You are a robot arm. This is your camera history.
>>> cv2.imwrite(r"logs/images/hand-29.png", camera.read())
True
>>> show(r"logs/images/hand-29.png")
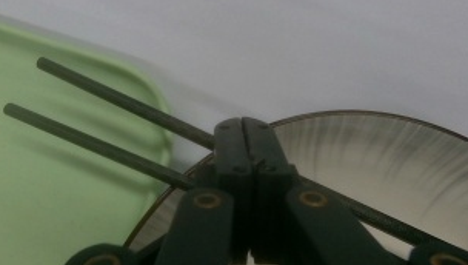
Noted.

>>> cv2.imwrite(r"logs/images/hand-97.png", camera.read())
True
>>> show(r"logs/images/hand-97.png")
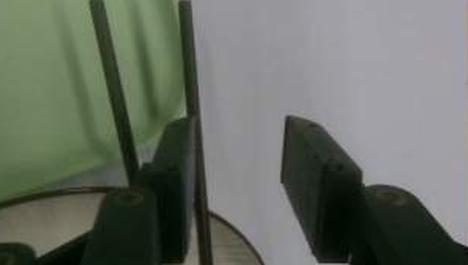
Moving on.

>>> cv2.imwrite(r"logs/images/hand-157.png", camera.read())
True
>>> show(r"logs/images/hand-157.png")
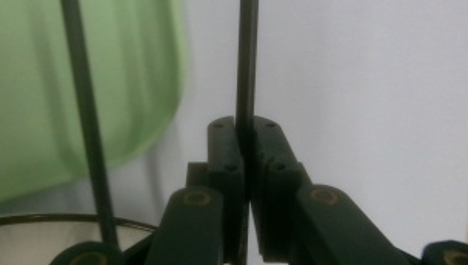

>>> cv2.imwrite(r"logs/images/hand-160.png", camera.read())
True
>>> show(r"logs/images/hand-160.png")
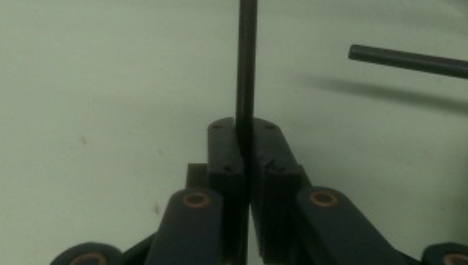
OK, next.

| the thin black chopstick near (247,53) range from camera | 10.1cm |
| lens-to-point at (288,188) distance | 7.6cm |
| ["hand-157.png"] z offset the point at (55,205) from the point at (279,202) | 3.0cm |
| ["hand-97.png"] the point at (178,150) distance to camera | 8.1cm |
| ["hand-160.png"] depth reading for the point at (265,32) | 12.7cm |
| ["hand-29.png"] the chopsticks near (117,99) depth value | 13.7cm |
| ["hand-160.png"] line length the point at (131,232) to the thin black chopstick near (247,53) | 9.9cm |
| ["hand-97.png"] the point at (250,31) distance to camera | 15.8cm |
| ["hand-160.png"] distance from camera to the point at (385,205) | 12.5cm |
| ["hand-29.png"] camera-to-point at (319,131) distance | 12.7cm |
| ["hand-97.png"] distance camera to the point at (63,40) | 11.6cm |
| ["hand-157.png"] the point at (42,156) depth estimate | 10.5cm |
